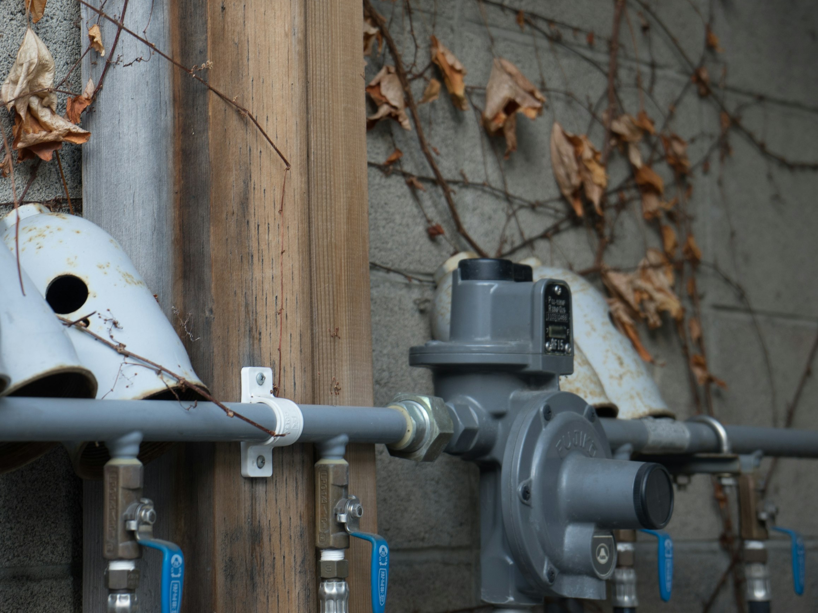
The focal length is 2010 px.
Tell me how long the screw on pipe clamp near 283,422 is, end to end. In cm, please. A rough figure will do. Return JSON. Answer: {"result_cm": 7}
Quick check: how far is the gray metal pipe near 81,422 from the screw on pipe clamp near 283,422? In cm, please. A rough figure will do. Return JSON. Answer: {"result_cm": 16}
